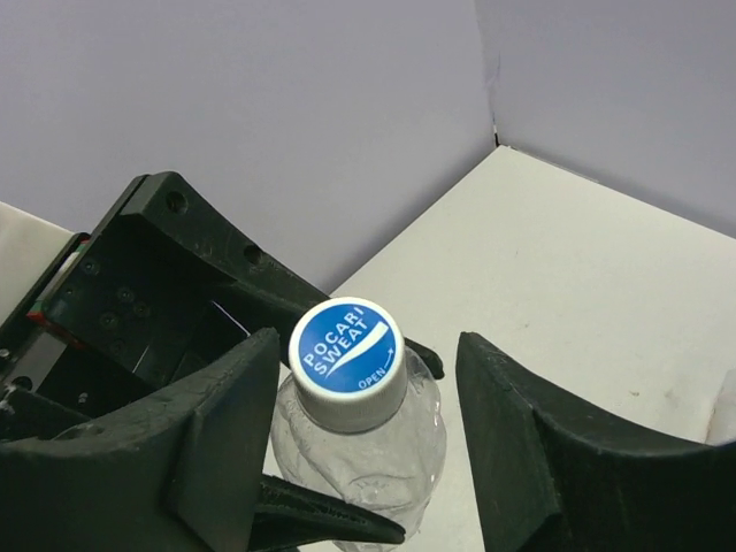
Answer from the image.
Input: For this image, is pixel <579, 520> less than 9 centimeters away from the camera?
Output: Yes.
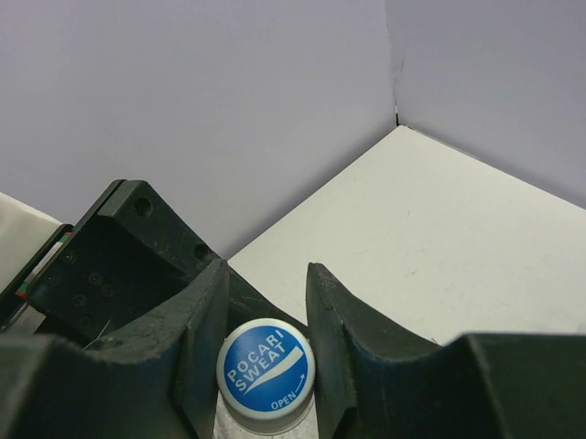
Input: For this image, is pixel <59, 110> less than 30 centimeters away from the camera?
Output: No.
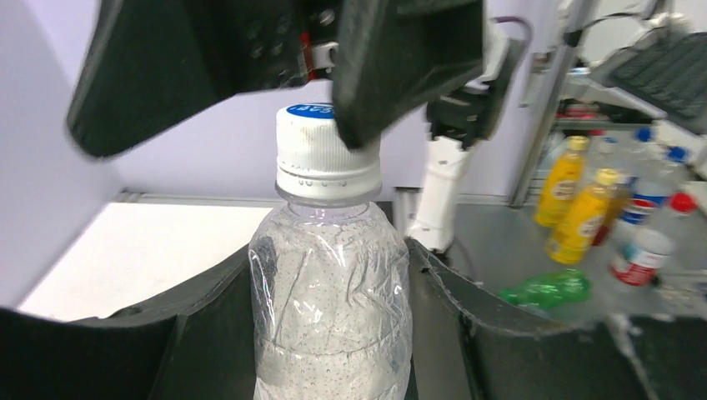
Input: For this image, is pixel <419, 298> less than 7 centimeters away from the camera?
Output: No.
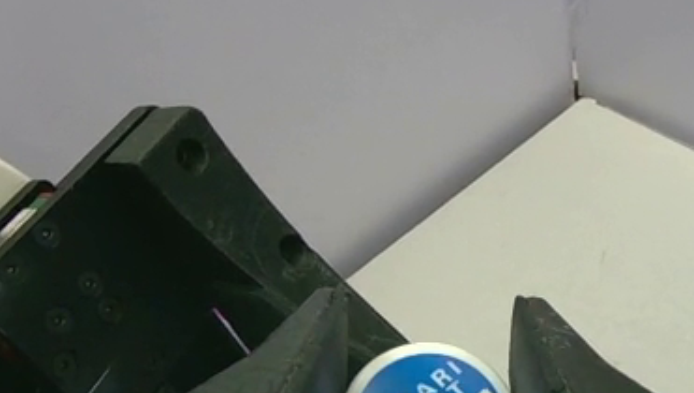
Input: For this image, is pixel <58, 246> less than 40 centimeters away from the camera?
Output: Yes.
